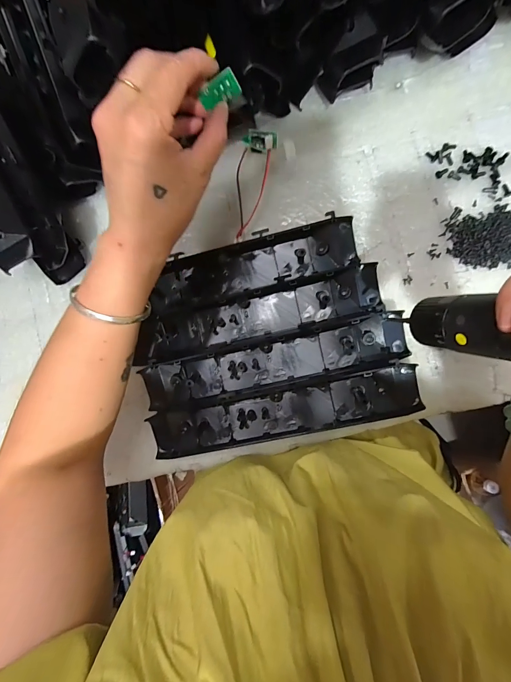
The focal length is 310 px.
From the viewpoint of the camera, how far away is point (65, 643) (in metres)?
0.16

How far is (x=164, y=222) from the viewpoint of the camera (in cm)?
21.3

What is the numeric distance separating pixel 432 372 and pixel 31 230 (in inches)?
17.13

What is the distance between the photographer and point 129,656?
0.488ft

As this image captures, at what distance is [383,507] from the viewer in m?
0.19

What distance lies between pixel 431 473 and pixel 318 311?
19.2 cm

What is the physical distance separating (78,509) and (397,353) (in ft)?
1.00

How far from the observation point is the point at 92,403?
241 millimetres

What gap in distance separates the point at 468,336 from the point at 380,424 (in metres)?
0.18

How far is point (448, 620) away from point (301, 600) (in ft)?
0.21

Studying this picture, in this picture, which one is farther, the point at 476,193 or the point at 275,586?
the point at 476,193

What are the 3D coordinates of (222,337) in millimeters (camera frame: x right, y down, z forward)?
(-37, -4, 344)

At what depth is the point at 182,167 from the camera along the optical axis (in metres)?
0.20

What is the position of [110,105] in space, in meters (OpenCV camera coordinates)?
(-0.081, -0.131, 0.175)

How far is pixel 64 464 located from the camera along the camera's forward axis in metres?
0.24

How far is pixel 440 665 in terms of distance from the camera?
0.12 metres

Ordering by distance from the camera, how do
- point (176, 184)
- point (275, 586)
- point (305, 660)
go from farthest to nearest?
point (176, 184), point (275, 586), point (305, 660)

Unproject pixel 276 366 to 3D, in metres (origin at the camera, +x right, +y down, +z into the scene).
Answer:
(0.022, 0.027, 0.336)

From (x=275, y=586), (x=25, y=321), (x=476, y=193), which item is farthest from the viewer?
(x=25, y=321)

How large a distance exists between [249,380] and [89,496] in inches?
6.84

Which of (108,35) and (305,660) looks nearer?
(305,660)

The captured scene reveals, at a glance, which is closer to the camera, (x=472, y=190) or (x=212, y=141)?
(x=212, y=141)

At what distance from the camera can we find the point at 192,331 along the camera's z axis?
0.35m
